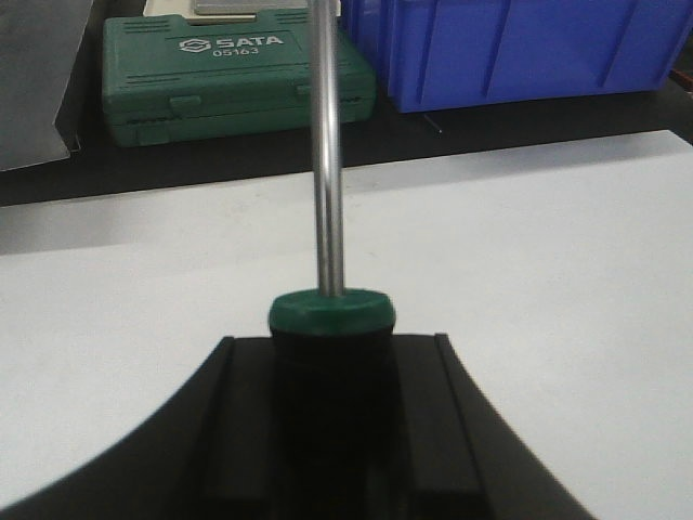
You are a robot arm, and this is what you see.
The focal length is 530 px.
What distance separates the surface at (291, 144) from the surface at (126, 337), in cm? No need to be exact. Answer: About 34 cm
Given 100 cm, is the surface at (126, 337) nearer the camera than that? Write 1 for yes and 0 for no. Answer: 1
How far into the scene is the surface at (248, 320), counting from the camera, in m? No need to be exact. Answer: About 0.52 m
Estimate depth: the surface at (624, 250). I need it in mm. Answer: About 614 mm
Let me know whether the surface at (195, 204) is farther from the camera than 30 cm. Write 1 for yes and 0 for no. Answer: 1
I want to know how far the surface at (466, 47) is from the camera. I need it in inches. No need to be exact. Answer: About 28 in
